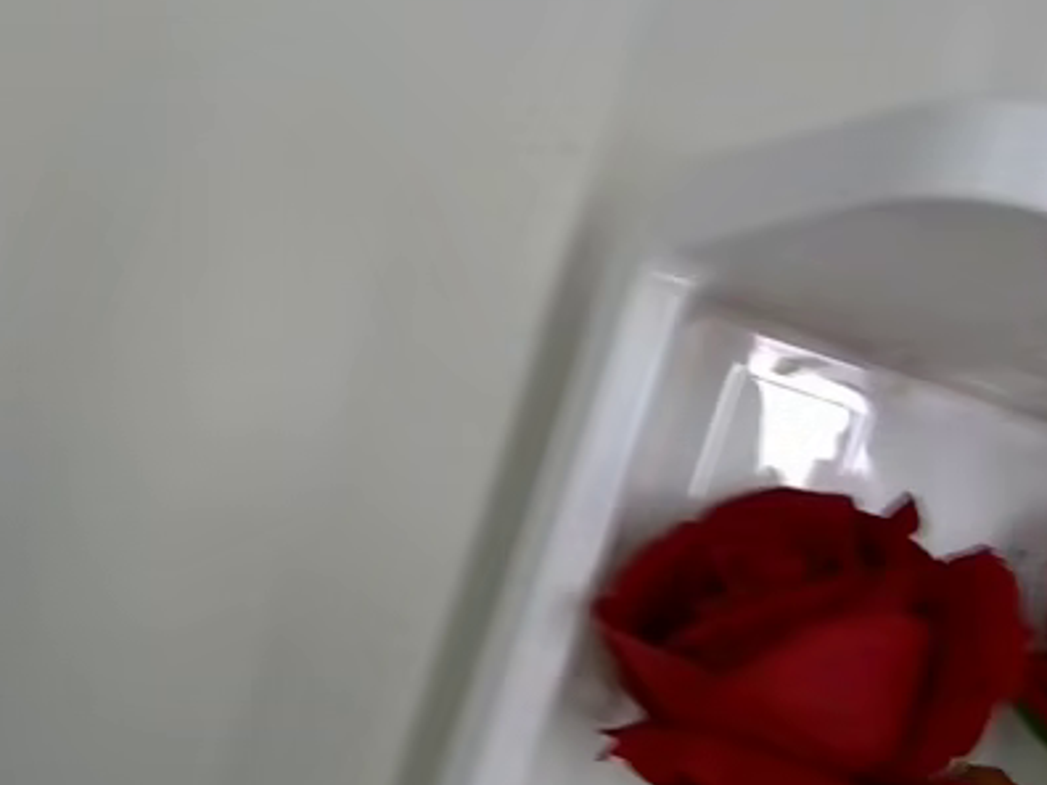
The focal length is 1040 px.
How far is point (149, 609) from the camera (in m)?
0.269
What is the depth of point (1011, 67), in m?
0.251
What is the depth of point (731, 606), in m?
0.214
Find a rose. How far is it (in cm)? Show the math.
Location: (807, 680)
Endpoints: (636, 549), (958, 757)
Apparent size = sqrt((958 - 636)^2 + (757 - 549)^2) = 383 px
Real size: about 7.5 cm
Distance = focal length * real size / apparent size = 1040 * 7.5 / 383 = 20.4 cm
